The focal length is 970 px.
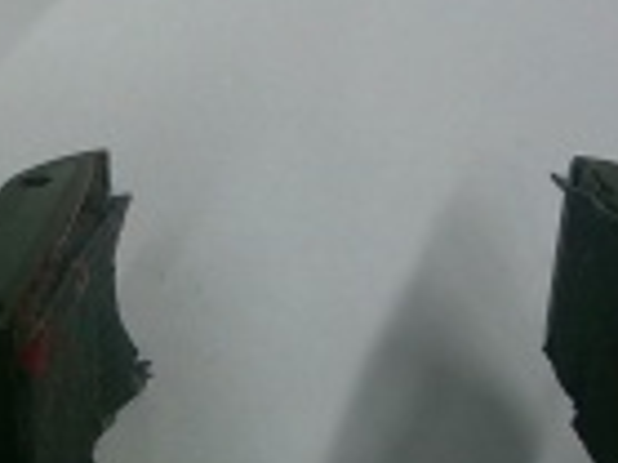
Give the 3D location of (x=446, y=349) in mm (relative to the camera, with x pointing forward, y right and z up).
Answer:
(118, 16, -14)

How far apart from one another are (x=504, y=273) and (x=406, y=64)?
3.4cm

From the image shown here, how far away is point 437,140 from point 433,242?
0.016m

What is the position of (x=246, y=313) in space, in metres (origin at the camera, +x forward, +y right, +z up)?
(0.115, -0.008, -0.010)

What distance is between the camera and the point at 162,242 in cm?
11.7

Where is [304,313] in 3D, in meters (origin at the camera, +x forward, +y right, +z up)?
(0.116, -0.001, -0.010)

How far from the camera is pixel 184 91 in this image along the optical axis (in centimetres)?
12.8

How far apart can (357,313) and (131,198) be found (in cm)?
3.1

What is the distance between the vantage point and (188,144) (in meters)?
0.124

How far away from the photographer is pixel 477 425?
0.114 m

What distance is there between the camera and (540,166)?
5.31 inches

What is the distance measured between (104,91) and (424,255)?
0.153ft

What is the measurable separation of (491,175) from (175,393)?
5.3 cm

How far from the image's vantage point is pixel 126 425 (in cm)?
10.5

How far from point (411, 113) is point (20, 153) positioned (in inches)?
2.09

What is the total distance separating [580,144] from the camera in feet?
0.454

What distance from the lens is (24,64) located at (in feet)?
0.408

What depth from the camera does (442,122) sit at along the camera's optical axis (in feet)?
0.443
